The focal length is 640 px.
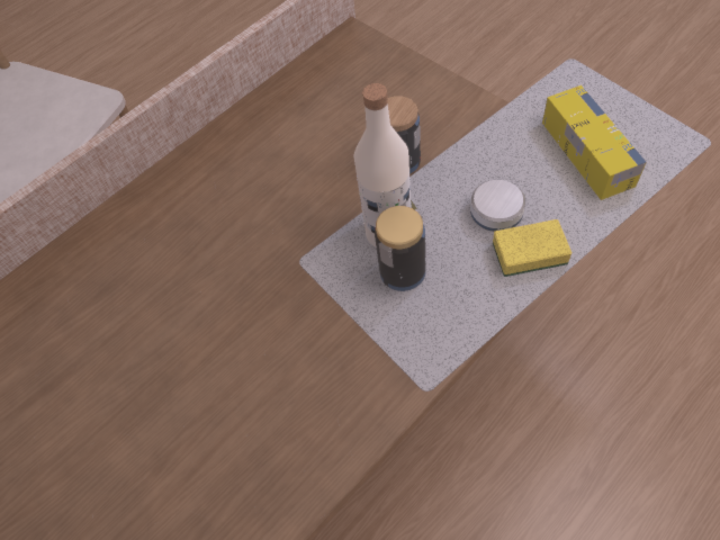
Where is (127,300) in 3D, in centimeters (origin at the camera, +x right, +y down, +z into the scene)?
(-37.2, 5.0, 103.0)

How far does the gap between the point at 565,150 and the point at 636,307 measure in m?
0.788

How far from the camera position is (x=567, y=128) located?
1.059 metres

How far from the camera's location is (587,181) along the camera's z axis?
1058 mm

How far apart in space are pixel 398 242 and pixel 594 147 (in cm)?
38.2

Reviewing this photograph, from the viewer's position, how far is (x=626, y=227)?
184.1 cm

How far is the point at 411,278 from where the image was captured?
954 millimetres

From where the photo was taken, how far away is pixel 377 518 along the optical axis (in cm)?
149.5

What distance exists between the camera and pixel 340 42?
1.306 meters

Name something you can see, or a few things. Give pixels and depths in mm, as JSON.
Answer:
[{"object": "can", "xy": [497, 205], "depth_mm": 1013}, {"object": "bottle", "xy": [380, 161], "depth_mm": 860}, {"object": "sponge", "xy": [531, 248], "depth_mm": 969}, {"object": "box", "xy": [593, 142], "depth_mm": 1024}]

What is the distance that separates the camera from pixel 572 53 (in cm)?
222.9

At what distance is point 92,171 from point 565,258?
78.5cm

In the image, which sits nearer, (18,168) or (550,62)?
(18,168)

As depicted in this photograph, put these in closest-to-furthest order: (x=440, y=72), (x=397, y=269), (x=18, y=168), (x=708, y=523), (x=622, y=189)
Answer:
(x=397, y=269) < (x=622, y=189) < (x=440, y=72) < (x=708, y=523) < (x=18, y=168)

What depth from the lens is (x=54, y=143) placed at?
1587 mm

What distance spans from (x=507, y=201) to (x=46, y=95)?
1.297 meters

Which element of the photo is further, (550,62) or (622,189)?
(550,62)

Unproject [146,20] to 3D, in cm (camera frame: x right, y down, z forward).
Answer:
(-84.7, -99.0, 255.4)
